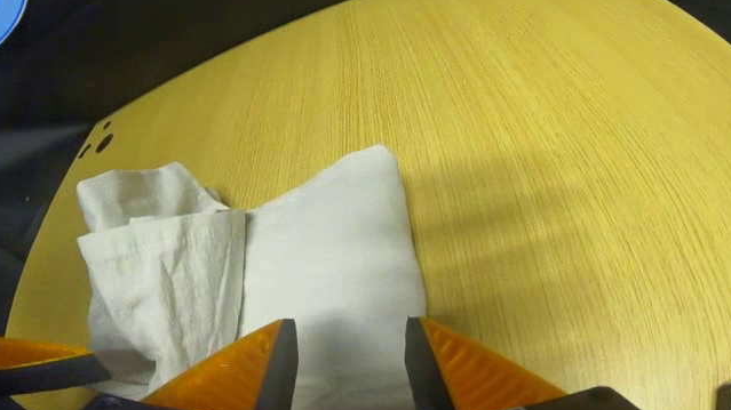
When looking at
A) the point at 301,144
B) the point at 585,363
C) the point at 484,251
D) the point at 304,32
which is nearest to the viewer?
the point at 585,363

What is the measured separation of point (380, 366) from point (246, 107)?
37.1 cm

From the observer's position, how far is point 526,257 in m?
0.206

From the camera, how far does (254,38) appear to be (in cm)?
53.9

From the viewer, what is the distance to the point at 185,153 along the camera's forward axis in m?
0.424

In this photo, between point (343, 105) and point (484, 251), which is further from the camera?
point (343, 105)

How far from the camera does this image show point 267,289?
0.814ft

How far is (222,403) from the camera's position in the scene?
8.9 centimetres

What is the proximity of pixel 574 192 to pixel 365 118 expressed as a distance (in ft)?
0.652

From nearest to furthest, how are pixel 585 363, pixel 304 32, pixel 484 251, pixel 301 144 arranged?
pixel 585 363
pixel 484 251
pixel 301 144
pixel 304 32

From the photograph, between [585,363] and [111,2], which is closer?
[585,363]

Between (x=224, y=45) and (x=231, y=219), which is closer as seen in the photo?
(x=231, y=219)

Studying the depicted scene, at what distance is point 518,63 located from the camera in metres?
0.292

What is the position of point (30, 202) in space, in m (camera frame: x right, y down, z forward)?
(-0.837, 0.025, 0.635)

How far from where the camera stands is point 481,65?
1.015 feet

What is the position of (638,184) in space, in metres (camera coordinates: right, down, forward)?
(0.181, -0.009, 0.193)

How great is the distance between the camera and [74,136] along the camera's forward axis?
2.114 feet

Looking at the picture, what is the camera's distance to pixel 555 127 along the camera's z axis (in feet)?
0.800

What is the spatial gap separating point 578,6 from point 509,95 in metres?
0.183

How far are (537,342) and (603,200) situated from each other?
10.8 centimetres

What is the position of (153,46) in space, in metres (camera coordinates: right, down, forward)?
(-0.365, -0.304, 0.501)

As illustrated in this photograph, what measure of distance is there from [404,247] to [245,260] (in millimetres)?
124

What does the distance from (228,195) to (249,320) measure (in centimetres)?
15.7
